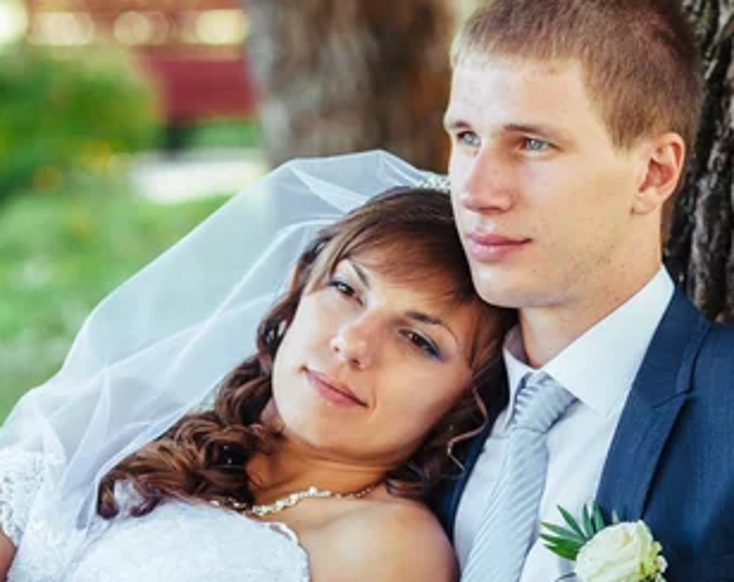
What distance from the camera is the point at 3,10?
101 feet

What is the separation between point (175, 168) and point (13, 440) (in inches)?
588

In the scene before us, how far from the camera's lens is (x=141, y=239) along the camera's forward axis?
13742 millimetres

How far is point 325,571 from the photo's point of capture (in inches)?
120

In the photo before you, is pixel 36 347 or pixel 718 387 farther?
pixel 36 347

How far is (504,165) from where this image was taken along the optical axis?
295cm

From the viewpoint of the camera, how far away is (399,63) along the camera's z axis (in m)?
8.63

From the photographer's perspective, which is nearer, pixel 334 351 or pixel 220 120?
pixel 334 351

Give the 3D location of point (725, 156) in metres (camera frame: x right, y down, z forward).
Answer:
(0.67, -0.25, 3.63)

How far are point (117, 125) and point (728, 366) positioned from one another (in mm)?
14821

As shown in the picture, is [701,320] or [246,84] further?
[246,84]

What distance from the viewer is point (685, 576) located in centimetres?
276

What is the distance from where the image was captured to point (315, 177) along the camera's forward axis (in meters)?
3.56

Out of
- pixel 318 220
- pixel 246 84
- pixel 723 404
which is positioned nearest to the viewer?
pixel 723 404

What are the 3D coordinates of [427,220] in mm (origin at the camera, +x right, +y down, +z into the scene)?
(102, -119, 3245)

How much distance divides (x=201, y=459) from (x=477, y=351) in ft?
1.70

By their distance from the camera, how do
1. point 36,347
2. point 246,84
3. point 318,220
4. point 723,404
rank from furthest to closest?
point 246,84, point 36,347, point 318,220, point 723,404

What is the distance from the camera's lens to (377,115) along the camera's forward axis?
8.56 meters

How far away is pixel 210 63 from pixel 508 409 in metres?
18.3

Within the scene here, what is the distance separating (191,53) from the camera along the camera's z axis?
21467 mm

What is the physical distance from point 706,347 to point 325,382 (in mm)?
623

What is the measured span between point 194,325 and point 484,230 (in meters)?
0.81

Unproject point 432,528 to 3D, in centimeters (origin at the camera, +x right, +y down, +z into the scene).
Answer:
(11, 38, 307)
